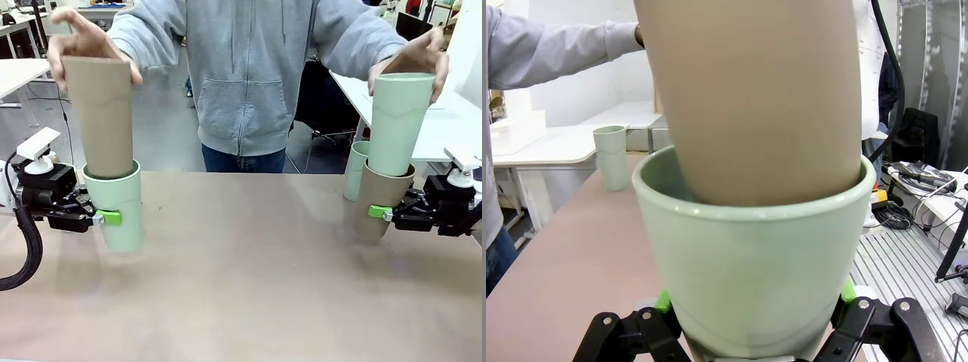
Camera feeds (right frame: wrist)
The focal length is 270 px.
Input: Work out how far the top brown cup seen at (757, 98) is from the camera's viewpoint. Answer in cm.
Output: roughly 5.9 centimeters
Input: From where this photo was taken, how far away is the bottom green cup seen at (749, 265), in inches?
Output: roughly 2.6 inches
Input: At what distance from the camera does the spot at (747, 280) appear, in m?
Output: roughly 0.069 meters
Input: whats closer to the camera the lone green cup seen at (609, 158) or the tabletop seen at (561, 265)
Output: the tabletop
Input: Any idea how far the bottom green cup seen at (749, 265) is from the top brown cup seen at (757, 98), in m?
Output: roughly 0.040 meters
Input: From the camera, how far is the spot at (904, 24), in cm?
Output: roughly 260.0 centimeters
